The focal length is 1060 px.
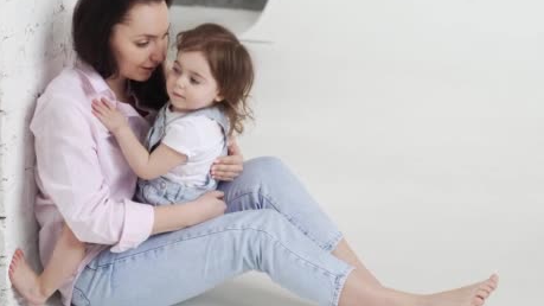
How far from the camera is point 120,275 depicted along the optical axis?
7.51ft

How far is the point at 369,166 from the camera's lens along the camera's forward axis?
3.66 meters

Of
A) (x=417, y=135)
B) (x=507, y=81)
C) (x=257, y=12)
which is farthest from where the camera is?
(x=257, y=12)

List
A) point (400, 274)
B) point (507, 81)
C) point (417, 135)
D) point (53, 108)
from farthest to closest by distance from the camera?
point (507, 81), point (417, 135), point (400, 274), point (53, 108)

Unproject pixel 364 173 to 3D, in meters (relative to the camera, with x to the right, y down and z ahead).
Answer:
(0.31, 0.07, 3.57)

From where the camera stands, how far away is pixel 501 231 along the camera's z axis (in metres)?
3.09

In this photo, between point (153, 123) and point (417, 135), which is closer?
point (153, 123)

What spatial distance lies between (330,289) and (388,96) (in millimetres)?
2433

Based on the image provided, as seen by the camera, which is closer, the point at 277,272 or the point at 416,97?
the point at 277,272

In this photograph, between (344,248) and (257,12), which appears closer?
(344,248)

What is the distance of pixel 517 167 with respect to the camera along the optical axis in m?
3.72

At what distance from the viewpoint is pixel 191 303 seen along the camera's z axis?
2466 millimetres

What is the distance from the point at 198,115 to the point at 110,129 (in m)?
0.20

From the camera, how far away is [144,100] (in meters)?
2.51

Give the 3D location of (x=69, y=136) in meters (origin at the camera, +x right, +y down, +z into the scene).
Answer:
(-0.42, -0.03, 2.20)

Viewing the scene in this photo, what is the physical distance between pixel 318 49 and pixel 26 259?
321cm

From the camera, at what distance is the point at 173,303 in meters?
2.34

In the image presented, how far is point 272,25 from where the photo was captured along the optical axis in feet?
18.3

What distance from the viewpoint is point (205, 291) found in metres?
2.44

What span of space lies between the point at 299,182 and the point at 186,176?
11.7 inches

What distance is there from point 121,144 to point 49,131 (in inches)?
6.0

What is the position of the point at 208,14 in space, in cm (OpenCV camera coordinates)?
(-39, -84, 644)

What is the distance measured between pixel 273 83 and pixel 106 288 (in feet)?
8.24
